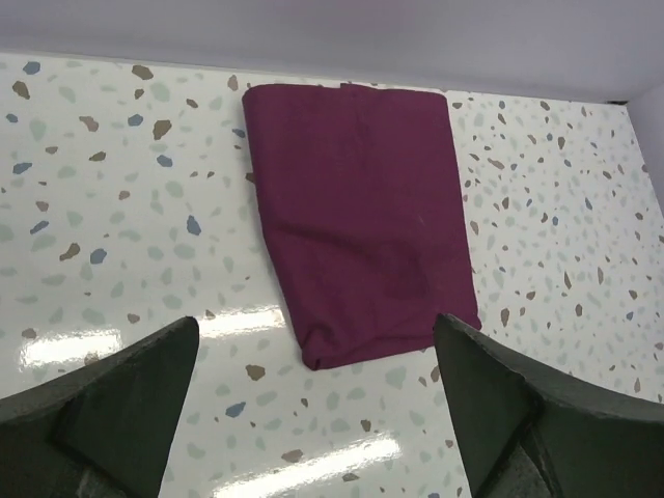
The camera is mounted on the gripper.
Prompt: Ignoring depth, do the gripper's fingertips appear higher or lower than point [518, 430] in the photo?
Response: Higher

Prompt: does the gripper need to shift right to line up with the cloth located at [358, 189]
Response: Yes

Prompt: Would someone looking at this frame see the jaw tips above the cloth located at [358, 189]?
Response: No

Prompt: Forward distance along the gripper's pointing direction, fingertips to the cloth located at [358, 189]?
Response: 27.4cm

